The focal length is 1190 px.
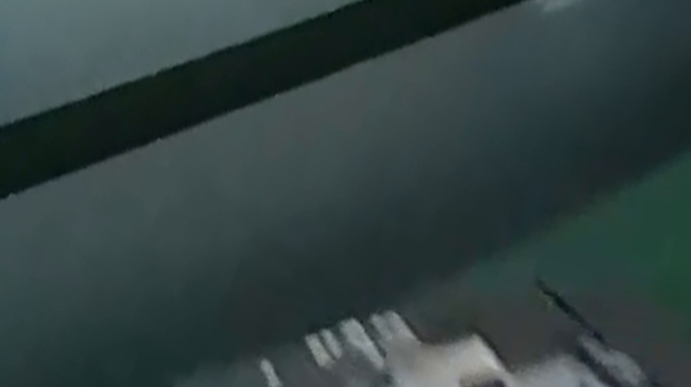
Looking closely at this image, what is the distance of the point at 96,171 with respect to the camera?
1.923ft

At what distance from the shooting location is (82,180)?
0.58m

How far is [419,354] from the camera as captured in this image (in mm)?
420

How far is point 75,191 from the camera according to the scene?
584 mm

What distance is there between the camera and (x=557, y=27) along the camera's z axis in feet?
2.30

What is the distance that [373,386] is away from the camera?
0.41m

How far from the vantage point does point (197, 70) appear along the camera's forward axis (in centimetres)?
65.4

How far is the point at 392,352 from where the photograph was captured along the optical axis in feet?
1.38
